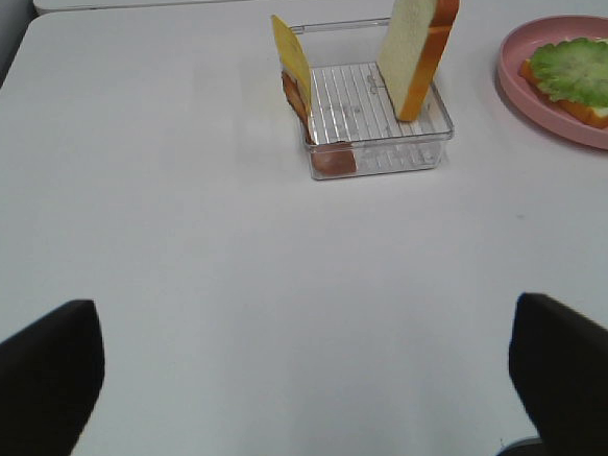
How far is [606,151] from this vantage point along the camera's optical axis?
496mm

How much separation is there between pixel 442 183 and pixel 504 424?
0.697 ft

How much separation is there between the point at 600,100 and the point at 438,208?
20.3 centimetres

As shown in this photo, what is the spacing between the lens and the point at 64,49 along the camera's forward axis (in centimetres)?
61.0

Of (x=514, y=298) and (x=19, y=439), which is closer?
(x=19, y=439)

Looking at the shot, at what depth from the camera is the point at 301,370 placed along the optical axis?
0.370 metres

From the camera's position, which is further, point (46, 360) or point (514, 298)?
point (514, 298)

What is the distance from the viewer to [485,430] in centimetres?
34.5

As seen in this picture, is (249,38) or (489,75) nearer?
(489,75)

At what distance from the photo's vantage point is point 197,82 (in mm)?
570

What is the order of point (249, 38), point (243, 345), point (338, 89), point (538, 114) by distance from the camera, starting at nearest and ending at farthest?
point (243, 345), point (538, 114), point (338, 89), point (249, 38)

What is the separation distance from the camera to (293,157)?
49.9cm

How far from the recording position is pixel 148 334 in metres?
0.389

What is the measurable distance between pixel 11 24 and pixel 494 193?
618mm

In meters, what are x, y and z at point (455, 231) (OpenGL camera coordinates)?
(0.130, -0.003, -0.442)

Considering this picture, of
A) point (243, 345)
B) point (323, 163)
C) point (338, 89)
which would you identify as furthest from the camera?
point (338, 89)

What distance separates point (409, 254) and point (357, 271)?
48mm

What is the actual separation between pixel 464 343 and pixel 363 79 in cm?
31.7

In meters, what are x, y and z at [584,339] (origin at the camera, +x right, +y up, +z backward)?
(0.051, -0.020, -0.096)

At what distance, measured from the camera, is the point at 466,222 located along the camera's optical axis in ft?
1.468

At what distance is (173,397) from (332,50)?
0.397 metres

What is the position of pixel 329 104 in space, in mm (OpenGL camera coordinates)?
(27, 132, -545)

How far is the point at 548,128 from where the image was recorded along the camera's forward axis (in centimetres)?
50.6
